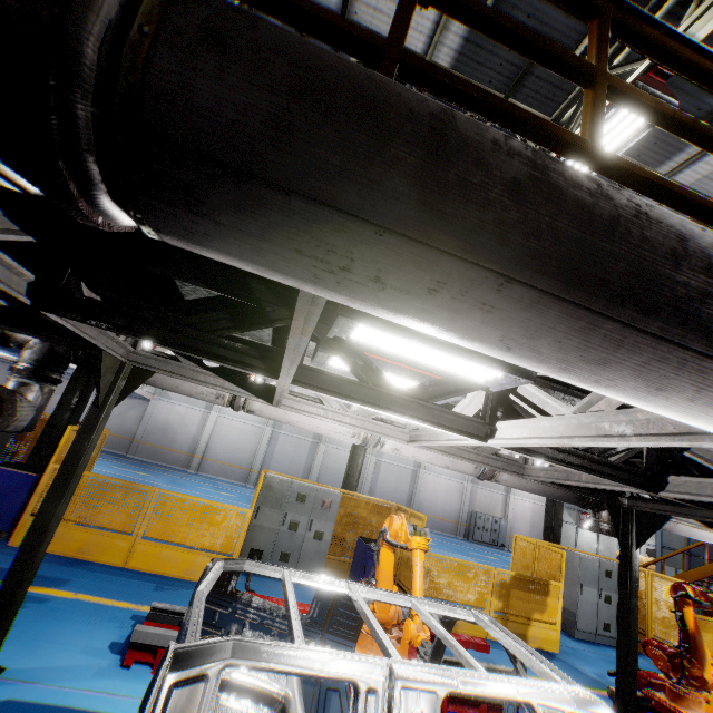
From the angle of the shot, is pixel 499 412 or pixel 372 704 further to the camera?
pixel 499 412

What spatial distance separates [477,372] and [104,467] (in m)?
19.8

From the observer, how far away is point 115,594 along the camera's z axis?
230 inches

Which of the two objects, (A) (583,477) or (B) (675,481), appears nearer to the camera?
(B) (675,481)

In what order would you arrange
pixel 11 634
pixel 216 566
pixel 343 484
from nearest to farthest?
pixel 216 566, pixel 11 634, pixel 343 484

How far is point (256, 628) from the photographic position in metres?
3.31

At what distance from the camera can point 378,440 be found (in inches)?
209

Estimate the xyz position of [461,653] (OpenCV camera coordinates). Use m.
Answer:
(0.75, 2.12, 2.55)

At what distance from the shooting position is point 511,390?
3273mm

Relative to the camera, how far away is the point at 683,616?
6367 millimetres

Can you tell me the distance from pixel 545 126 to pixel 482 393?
2571mm

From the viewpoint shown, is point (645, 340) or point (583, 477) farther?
point (583, 477)

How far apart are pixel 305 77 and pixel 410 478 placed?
28.7 m

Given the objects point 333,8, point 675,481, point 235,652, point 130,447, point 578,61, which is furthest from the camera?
point 130,447

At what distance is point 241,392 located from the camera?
4.84 meters

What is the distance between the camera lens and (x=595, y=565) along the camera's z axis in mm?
10734

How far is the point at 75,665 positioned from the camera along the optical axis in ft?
13.4

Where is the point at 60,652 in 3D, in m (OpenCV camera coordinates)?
(-3.50, 3.50, 4.22)

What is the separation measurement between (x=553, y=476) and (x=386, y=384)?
342 cm

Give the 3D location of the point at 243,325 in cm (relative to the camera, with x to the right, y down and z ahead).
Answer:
(-97, -26, 306)

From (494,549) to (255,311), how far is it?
28978 mm

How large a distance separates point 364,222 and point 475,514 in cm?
3071

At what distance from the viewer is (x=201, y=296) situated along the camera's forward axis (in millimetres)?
3936
